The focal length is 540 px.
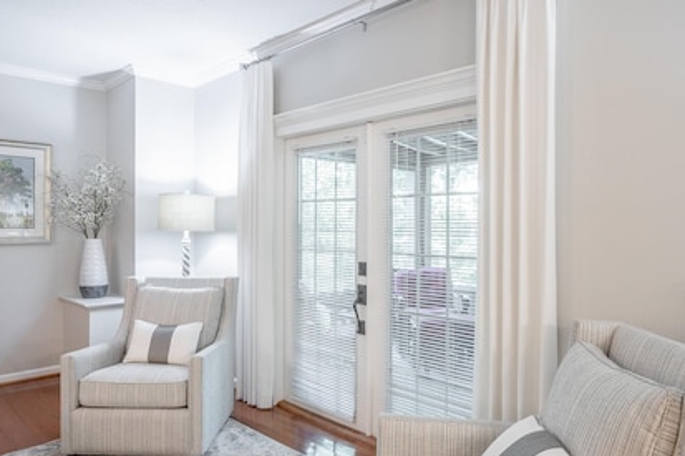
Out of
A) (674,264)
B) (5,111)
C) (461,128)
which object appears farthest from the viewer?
(5,111)

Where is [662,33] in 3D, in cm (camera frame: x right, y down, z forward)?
(125, -76, 209)

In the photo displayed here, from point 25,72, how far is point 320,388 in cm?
348

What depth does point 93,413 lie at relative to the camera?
2890 millimetres

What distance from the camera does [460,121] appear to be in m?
2.83

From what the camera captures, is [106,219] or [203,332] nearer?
[203,332]

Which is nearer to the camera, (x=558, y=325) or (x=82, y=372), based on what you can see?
(x=558, y=325)

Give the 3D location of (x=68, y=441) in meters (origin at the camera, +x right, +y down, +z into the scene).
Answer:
(-1.48, 1.16, 2.90)

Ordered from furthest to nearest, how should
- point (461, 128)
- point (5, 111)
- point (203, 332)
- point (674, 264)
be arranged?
point (5, 111)
point (203, 332)
point (461, 128)
point (674, 264)

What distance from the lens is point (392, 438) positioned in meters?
1.96

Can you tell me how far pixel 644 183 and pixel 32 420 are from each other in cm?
384

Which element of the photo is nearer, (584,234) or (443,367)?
(584,234)

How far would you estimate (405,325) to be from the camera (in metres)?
3.15

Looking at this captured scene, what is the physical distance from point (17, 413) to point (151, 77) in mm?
2716

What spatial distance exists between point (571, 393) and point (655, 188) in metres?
0.95

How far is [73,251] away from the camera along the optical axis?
15.4 feet

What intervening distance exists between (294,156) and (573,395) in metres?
2.61

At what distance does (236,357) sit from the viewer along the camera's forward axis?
404cm

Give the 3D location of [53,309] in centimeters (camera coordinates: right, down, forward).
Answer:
(-249, 70, 461)

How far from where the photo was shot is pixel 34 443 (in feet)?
10.3

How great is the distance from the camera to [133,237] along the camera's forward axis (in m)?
4.42

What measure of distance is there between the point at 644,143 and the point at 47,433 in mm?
3620

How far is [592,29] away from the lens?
2.27 metres
